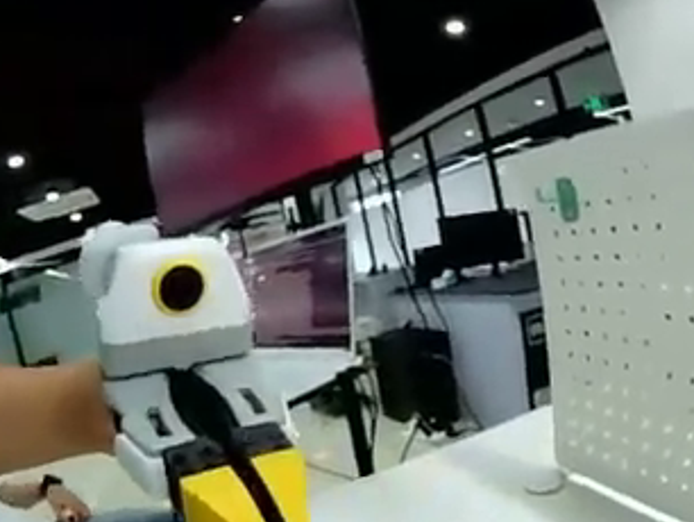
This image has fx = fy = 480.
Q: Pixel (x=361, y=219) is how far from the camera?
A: 5.89 m
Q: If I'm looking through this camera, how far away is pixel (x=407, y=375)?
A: 2.65 m
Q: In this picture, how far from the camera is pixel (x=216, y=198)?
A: 0.88 m
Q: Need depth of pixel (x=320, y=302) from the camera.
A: 0.86 m
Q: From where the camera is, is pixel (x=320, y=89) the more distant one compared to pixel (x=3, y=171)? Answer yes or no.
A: no
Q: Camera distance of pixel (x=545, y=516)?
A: 0.41 m
